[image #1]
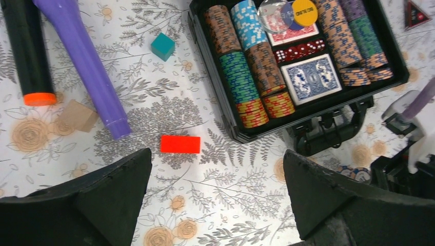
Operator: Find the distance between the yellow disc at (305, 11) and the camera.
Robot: From the look of it, the yellow disc at (305, 11) is 13.9 inches from the camera.
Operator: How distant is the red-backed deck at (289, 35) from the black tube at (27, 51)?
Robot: The Euclidean distance from the black tube at (27, 51) to the red-backed deck at (289, 35) measures 14.3 inches.
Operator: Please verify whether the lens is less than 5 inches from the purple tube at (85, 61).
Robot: no
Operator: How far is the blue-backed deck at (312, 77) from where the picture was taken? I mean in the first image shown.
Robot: The blue-backed deck at (312, 77) has a depth from the camera of 13.8 inches.
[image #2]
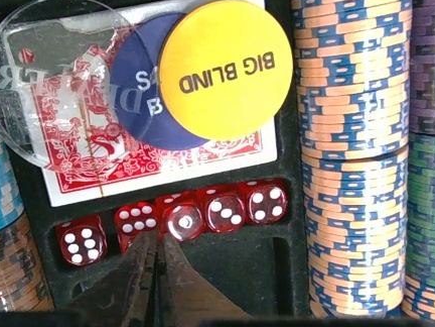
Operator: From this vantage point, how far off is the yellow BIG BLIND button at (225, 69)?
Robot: Measured from the camera, the yellow BIG BLIND button at (225, 69) is 5.9 inches away.
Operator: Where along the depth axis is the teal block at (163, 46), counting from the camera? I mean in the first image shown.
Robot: The distance between the lens and the teal block at (163, 46) is 12.2 inches.
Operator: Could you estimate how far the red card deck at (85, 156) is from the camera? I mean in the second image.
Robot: Looking through the camera, the red card deck at (85, 156) is about 6.0 inches away.
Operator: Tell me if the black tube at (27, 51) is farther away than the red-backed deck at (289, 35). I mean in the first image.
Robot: no
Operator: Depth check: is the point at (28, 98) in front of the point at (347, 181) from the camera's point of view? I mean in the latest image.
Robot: yes
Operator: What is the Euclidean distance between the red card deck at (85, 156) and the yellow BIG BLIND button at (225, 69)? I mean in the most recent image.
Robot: The yellow BIG BLIND button at (225, 69) lies at a distance from the red card deck at (85, 156) of about 2.3 inches.
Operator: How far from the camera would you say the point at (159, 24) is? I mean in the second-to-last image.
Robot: The picture puts the point at (159, 24) at a depth of 13.3 inches.
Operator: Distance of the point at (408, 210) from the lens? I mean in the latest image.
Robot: The point at (408, 210) has a depth from the camera of 7.6 inches.
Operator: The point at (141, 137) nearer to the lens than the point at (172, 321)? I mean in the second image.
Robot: no
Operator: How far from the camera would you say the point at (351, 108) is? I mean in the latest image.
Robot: Seen from the camera, the point at (351, 108) lies at a depth of 6.1 inches.
